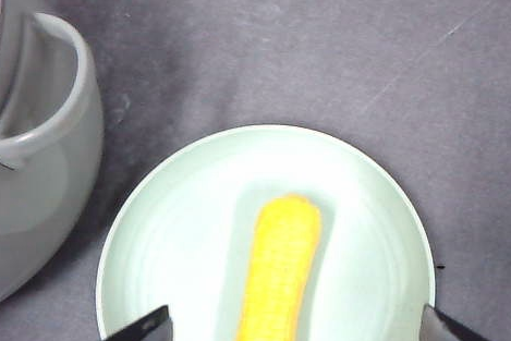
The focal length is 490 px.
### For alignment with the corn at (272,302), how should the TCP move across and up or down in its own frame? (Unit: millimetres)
13 mm to the left, 68 mm down.

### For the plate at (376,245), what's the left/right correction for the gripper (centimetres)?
5 cm to the right.

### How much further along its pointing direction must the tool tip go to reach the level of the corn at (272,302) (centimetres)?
~12 cm.

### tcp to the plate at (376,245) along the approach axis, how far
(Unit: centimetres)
~18 cm.

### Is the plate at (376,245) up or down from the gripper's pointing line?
Down.

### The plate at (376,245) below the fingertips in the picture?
No.

